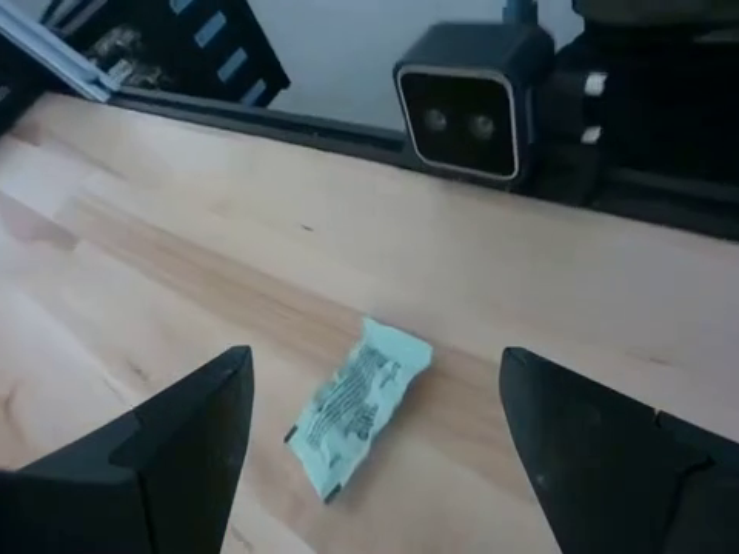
Q: Which of the spot at <57, 310> or the spot at <405, 297> is the shorter distance from the camera?
Options: the spot at <405, 297> | the spot at <57, 310>
A: the spot at <405, 297>
Q: Is the spot at <370, 383> more distant from the camera than 40 cm?
Options: Yes | No
A: No
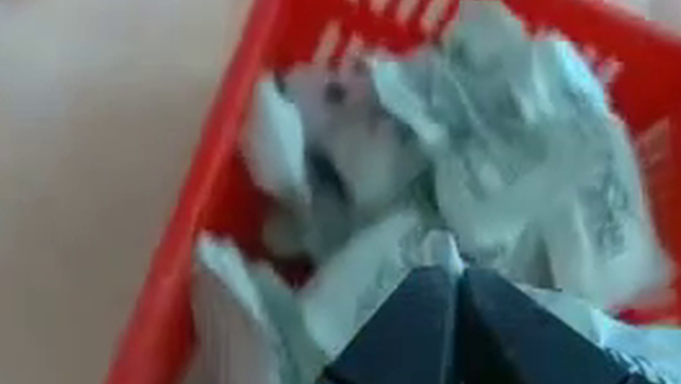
Q: Which of the spot at <233, 356> or the spot at <73, 362> is the shorter distance from the camera?
Options: the spot at <233, 356> | the spot at <73, 362>
A: the spot at <233, 356>
Q: Is the spot at <158, 99> more distant from the camera than 10 cm?
Options: Yes | No
A: Yes
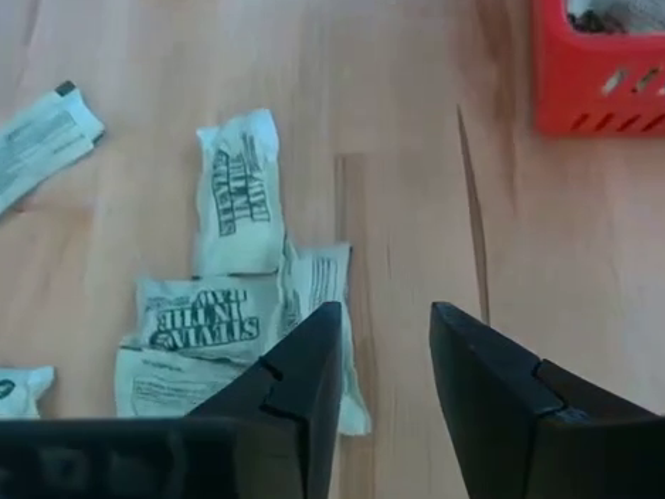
Q: Which of the spot at <506, 362> or the spot at <516, 90> is the shorter distance from the camera?
Options: the spot at <516, 90> | the spot at <506, 362>
A: the spot at <506, 362>
Q: Is the spot at <314, 285> more distant from the camera than 6 cm?
Options: No | Yes
A: Yes
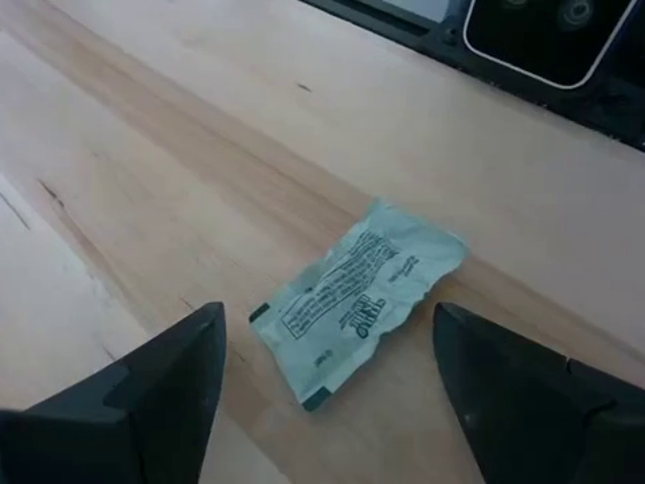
Q: Which of the spot at <493, 273> or the spot at <126, 390> is the shorter distance from the camera?
Options: the spot at <126, 390> | the spot at <493, 273>
A: the spot at <126, 390>
Q: Is the spot at <172, 269> more distant from the camera than 6 cm?
Options: No | Yes
A: Yes
